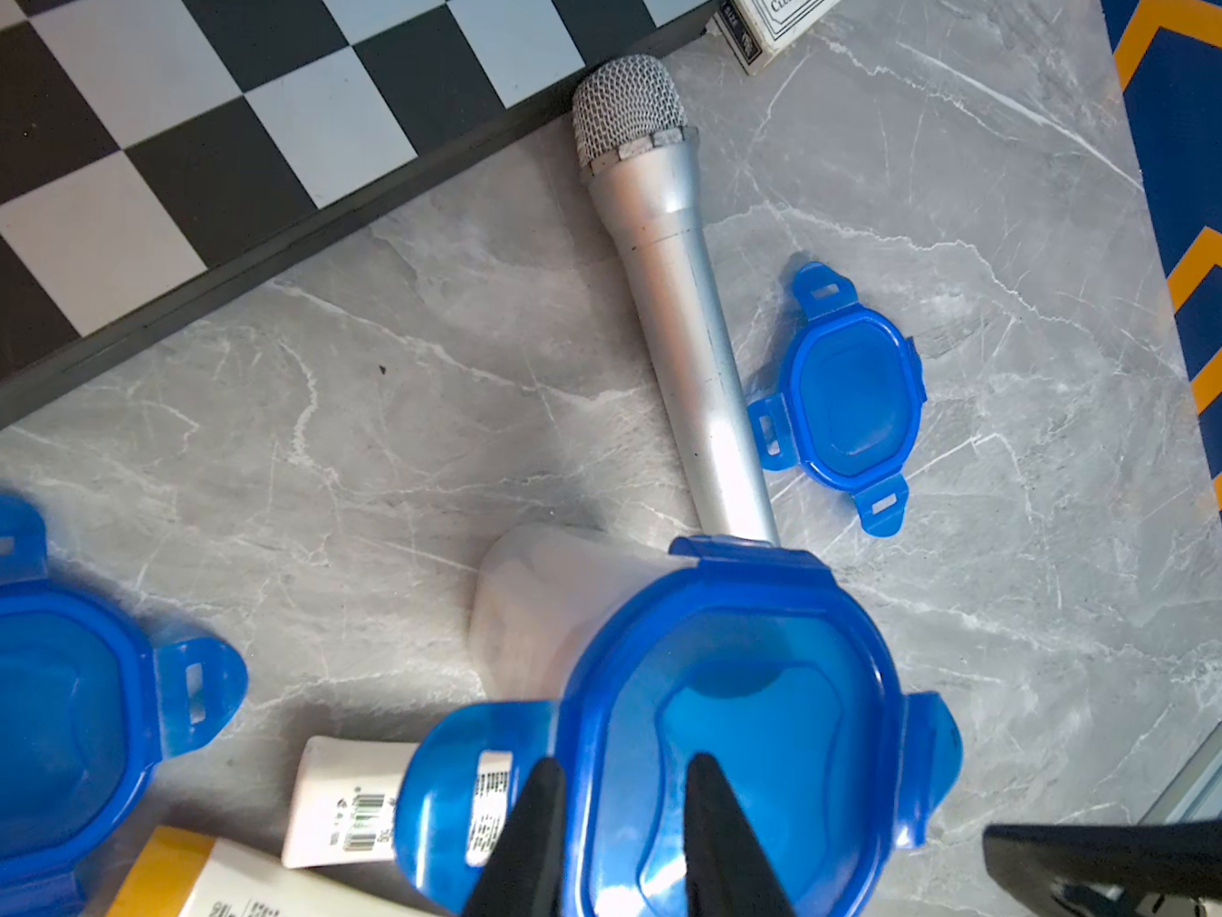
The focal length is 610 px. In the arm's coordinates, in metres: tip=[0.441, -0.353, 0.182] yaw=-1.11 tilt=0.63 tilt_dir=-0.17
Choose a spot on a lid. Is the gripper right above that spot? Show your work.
Lid: pixel (728, 720)
Where the gripper would land: (594, 747)
Offset right in the image: about 0.029 m
Offset up in the image: about -0.001 m
Image right, in the arm's axes = (cos(yaw), sin(yaw)) = (cos(-1.11), sin(-1.11)) = (0.445, -0.896)
Image up, in the arm's axes = (-sin(yaw), cos(yaw)) = (0.896, 0.445)
Move = offset right * image right + offset up * image up = 0.029 * (0.445, -0.896) + (-0.001) * (0.896, 0.445) = (0.012, -0.026) m
Goal = tip + move = (0.441, -0.353) + (0.012, -0.026) = (0.453, -0.379) m
Length of the move = sqrt(0.012^2 + (-0.026)^2) = 0.029 m
Lined up (within 0.02 m)? 0.029 >= 0.02, so no
